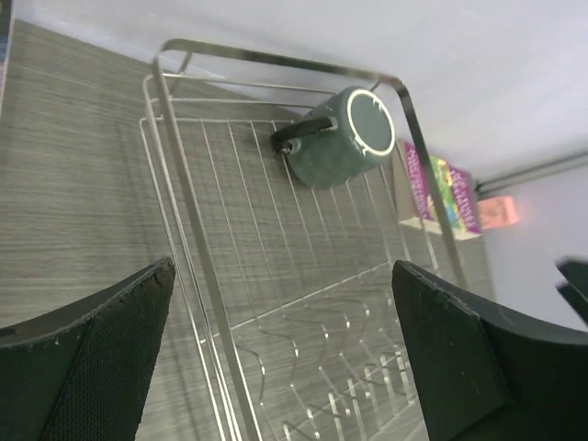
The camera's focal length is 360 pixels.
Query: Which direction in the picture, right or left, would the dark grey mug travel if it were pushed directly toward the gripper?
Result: left
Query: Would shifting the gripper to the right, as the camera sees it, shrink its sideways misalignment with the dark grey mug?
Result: yes
